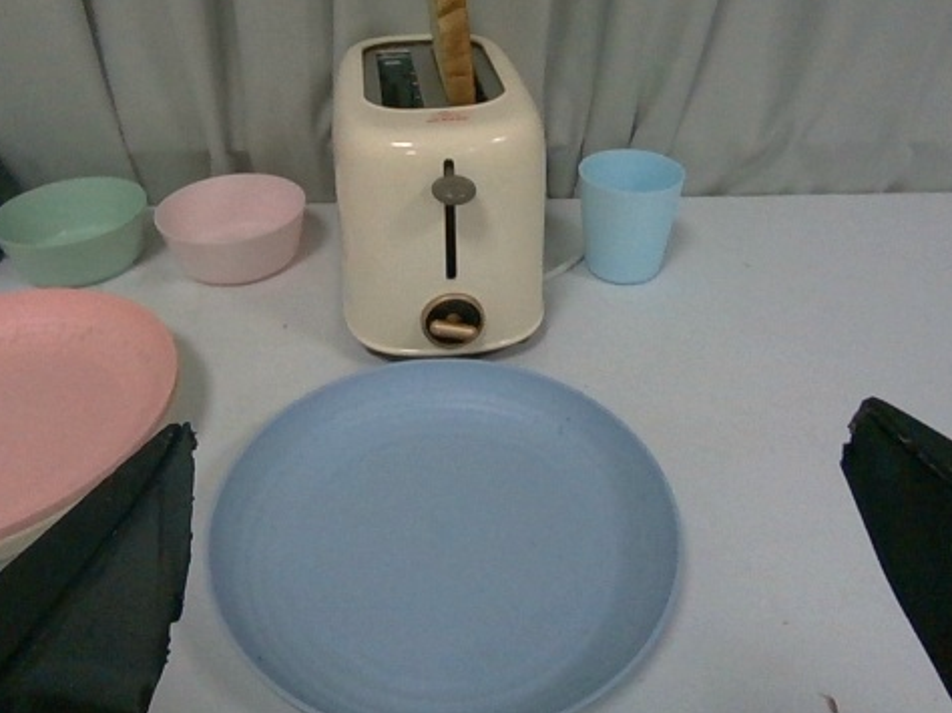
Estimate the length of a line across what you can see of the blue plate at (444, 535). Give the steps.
Physical size ≈ 22.0 cm
Edges: (209, 541), (679, 541)
Size in the image = 679 − 209 = 470 px
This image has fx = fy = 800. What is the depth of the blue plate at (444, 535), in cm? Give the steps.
Depth = focal length × physical size / size in the image = 800 × 22.0 / 470 = 37.4 cm
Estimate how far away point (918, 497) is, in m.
0.084
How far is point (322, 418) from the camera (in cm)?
45.3
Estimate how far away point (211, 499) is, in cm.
42.9
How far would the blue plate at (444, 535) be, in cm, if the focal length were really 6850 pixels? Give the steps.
Depth = focal length × physical size / size in the image = 6850 × 22.0 / 470 = 320.6 cm
